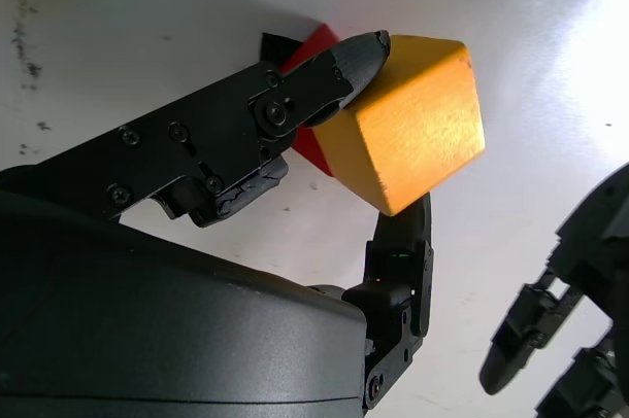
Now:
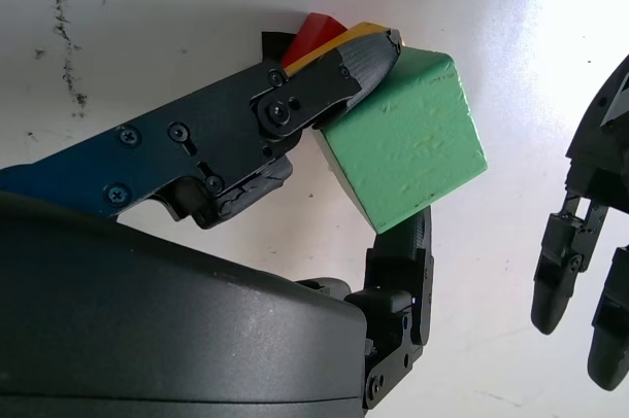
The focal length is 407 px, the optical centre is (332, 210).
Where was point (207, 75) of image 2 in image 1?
[190, 70]
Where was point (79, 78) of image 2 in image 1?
[34, 46]
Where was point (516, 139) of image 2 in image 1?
[511, 188]
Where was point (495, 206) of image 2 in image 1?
[473, 245]
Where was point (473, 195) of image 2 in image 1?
[454, 232]
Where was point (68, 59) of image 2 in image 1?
[20, 21]
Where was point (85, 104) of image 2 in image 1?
[38, 76]
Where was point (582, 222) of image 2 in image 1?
[553, 302]
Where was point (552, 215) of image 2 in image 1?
[525, 286]
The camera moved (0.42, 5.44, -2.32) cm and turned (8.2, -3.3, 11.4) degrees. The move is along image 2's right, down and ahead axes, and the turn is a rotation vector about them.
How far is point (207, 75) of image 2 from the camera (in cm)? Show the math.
Match in image 1: (190, 70)
Lens distortion: small
Without the rotation = (190, 70) rotated by (-8.2, 3.3, -11.4) degrees = (202, 161)
Parallax in y = 161 − 75 = 86 px
Pixels from centre = 161 − 210 = -49 px
Depth = (focal length × move down − pixels from centre × move ahead) / parallax = (407 × 5.44 − (-49) × (-2.32)) / 86 = (2214.08 − 113.68) / 86 = 2100.4 / 86 = 24.4 cm
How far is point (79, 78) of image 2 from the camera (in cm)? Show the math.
Match in image 1: (34, 46)
Lens distortion: small
Without the rotation = (34, 46) rotated by (-8.2, 3.3, -11.4) degrees = (59, 169)
Parallax in y = 169 − 78 = 91 px
Pixels from centre = 169 − 210 = -41 px
Depth = (focal length × move down − pixels from centre × move ahead) / parallax = (407 × 5.44 − (-41) × (-2.32)) / 91 = (2214.08 − 95.12) / 91 = 2118.96 / 91 = 23.3 cm
